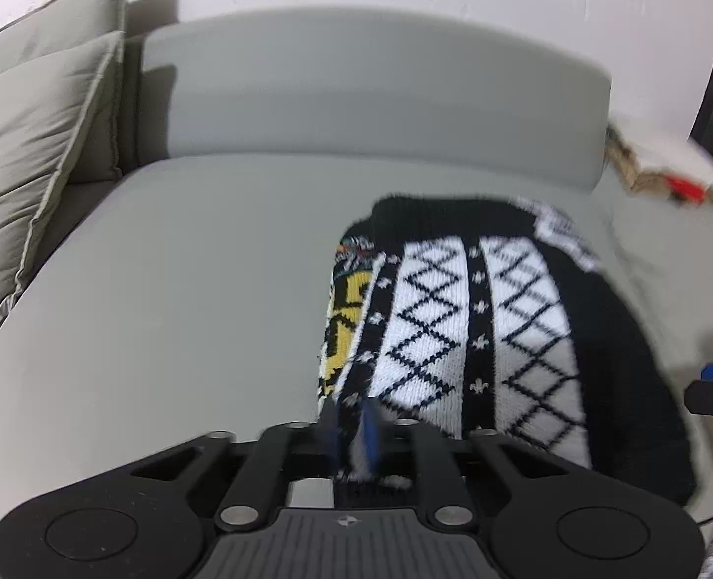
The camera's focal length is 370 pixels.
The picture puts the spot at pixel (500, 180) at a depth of 537 mm.
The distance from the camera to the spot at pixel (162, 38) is 535 mm.
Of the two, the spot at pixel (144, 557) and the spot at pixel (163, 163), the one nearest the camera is the spot at pixel (144, 557).
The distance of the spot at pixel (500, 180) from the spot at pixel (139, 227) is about 537 mm.
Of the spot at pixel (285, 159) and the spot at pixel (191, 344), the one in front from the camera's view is the spot at pixel (191, 344).
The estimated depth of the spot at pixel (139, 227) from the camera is 425 mm.
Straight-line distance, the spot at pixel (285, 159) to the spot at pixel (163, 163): 234 mm.
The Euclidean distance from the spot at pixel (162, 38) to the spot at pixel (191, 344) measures 659 mm.
